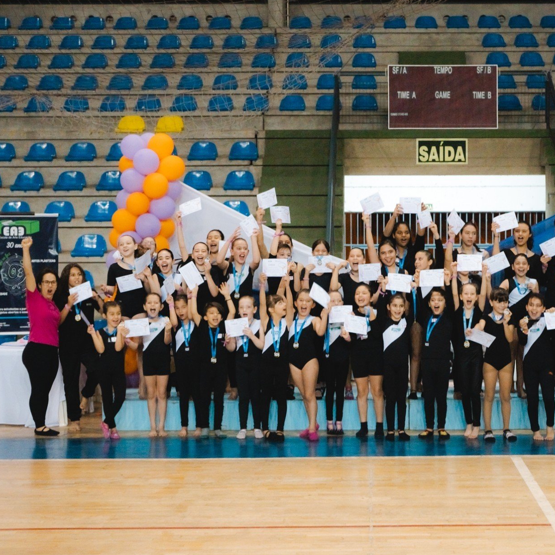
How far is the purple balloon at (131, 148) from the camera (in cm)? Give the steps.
Edge pixels: (122, 155), (142, 137)
Physical size ≈ 27.8 cm
Size in pixels = √((142 - 122)² + (155 - 137)²) = 27 px
Focal length ≈ 870 px
Depth = focal length × physical size / size in pixels = 870 × 27.8 / 27 = 895.8 cm
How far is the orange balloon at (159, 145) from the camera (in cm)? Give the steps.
Edge pixels: (153, 135), (171, 154)
Physical size ≈ 27.7 cm
Size in pixels = √((171 - 153)² + (154 - 135)²) = 26 px
Depth = focal length × physical size / size in pixels = 870 × 27.7 / 26 = 926.9 cm
